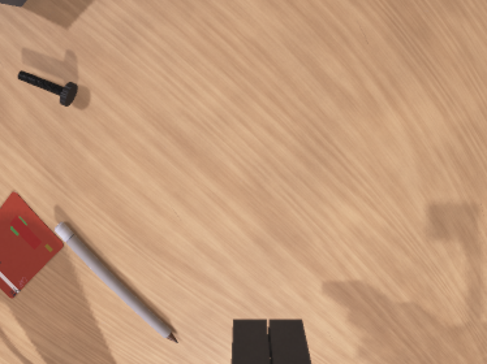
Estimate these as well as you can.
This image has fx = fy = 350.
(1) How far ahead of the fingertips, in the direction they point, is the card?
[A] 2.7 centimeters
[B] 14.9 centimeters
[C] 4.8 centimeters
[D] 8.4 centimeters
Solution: [D]
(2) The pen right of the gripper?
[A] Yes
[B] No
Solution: [B]
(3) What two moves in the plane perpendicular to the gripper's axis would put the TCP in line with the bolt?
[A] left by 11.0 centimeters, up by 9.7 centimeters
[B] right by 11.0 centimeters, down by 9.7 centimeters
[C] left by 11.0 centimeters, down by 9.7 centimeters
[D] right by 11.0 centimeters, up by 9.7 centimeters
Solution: [A]
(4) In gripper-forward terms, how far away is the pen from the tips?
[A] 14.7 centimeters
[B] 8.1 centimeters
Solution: [B]
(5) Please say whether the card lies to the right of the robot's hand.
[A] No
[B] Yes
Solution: [A]
